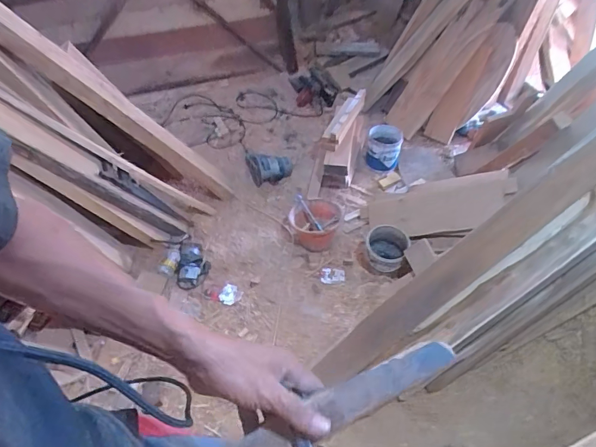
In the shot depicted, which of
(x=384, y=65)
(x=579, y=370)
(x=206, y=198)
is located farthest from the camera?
(x=384, y=65)

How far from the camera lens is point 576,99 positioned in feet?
4.918

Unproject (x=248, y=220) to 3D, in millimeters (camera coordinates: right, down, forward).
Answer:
(-246, -15, 2068)

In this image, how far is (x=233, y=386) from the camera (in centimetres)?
37.3

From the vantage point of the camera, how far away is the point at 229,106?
2.594 meters

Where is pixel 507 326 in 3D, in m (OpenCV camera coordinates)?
(0.642, 0.314, 1.224)

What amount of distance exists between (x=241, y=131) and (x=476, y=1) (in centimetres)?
143.2

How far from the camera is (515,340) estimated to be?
1.407 metres

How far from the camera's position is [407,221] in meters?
1.713

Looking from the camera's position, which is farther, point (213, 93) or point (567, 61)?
point (213, 93)

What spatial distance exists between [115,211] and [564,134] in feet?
5.668

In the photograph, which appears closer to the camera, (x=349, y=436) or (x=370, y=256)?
(x=349, y=436)

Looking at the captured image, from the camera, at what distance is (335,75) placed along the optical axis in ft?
8.637

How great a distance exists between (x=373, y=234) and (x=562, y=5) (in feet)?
4.890

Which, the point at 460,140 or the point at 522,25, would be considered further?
the point at 460,140

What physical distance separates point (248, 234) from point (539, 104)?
1420mm

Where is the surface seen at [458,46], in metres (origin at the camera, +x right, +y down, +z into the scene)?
(0.796, -0.877, 1.990)

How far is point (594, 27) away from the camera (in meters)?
2.068

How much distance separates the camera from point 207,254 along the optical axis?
1.895m

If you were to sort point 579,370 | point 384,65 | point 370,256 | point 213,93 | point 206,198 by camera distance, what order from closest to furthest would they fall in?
point 579,370
point 370,256
point 206,198
point 384,65
point 213,93

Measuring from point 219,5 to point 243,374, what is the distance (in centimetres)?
252.2

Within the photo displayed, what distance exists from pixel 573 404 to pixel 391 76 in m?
1.746

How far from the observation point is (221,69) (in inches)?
108.83
